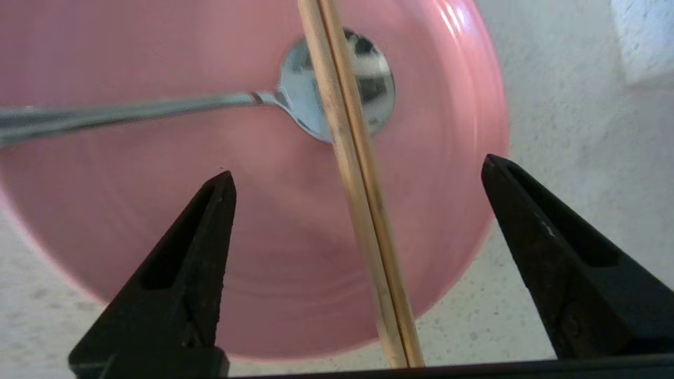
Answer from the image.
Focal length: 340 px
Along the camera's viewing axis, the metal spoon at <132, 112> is 0.13 m out.
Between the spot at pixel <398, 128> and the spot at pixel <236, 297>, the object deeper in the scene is the spot at pixel <398, 128>.
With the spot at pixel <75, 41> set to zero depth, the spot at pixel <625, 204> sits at 0.14 m.
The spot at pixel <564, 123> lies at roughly 0.25 m from the camera.
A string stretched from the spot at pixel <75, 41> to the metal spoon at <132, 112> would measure 0.03 m.
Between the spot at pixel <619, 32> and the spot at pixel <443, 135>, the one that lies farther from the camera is the spot at pixel <619, 32>.
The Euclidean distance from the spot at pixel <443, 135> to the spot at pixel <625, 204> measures 0.19 m.
